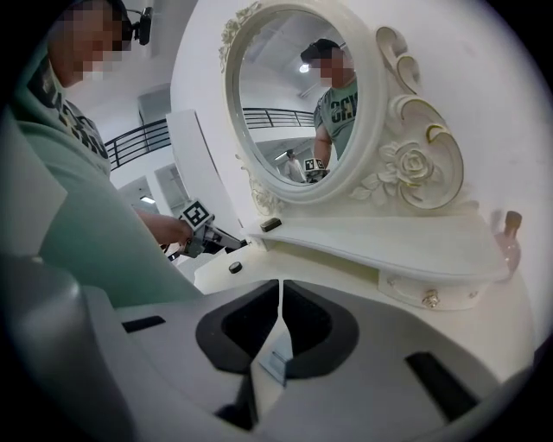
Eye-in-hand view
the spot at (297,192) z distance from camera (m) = 0.368
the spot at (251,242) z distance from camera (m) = 0.524
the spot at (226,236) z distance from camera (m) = 0.367
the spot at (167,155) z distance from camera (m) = 2.402
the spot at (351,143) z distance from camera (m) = 0.204
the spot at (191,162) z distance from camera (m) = 0.878
